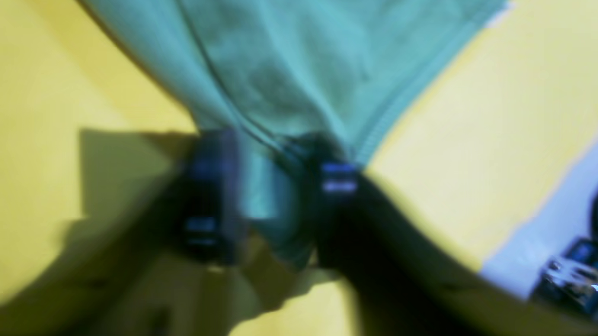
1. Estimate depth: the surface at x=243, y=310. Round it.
The surface at x=243, y=310 sits about 0.15m away.
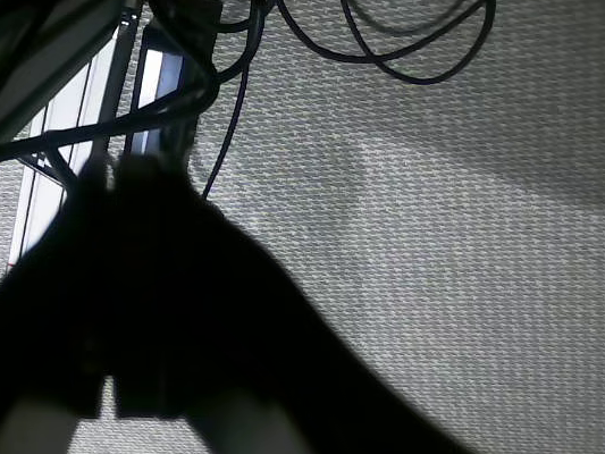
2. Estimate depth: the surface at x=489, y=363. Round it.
The surface at x=489, y=363 sits about 0.77m away.
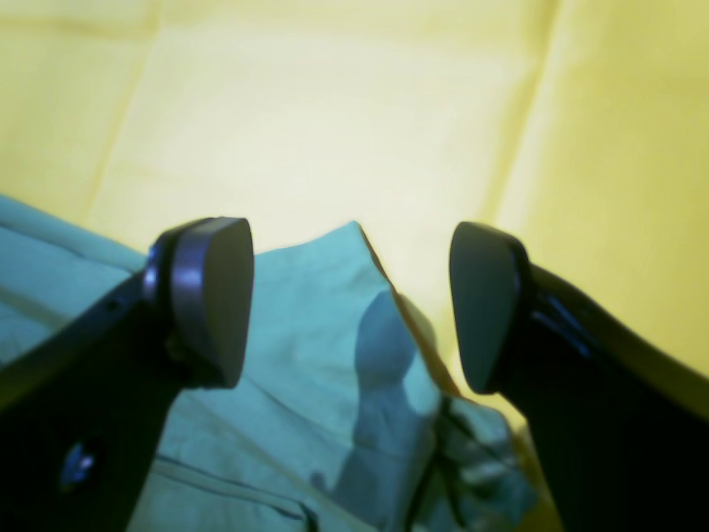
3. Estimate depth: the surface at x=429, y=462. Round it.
The surface at x=429, y=462 sits about 0.19m away.
